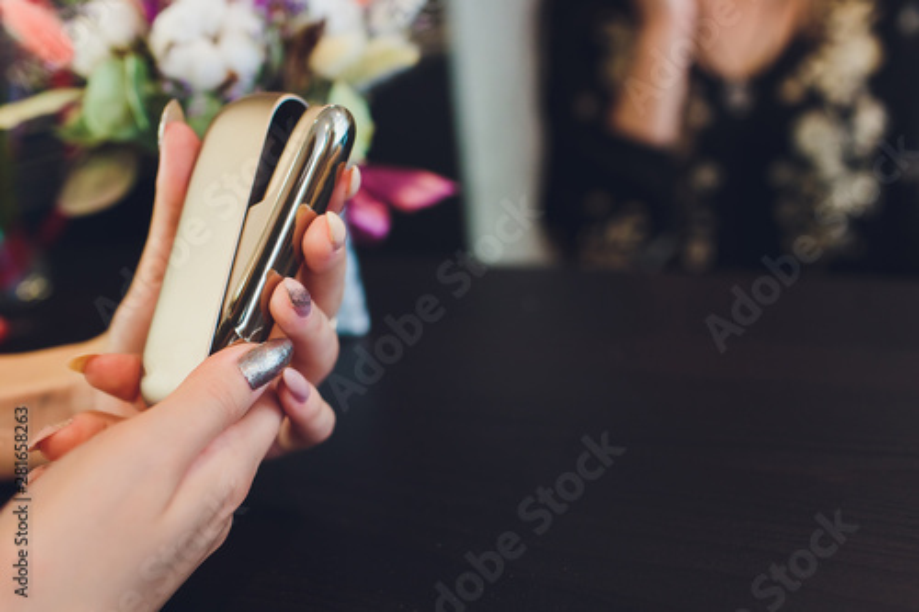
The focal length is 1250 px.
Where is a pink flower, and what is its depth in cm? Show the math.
Position in the image: (394, 195)
Edge pixels: (348, 217), (447, 179)
Size in the image = √((447 - 348)² + (217 - 179)²) = 106 px
True size ≈ 4.8 cm
Depth = focal length · true size / size in the image = 1250 · 4.8 / 106 = 56.6 cm
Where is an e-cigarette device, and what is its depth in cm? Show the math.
Position in the image: (241, 226)
Edge pixels: (153, 399), (304, 102)
Size in the image = √((304 - 153)² + (399 - 102)²) = 333 px
True size ≈ 11.0 cm
Depth = focal length · true size / size in the image = 1250 · 11.0 / 333 = 41.3 cm
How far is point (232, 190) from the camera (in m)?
0.415
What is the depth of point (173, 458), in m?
0.345
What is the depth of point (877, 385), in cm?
46.3
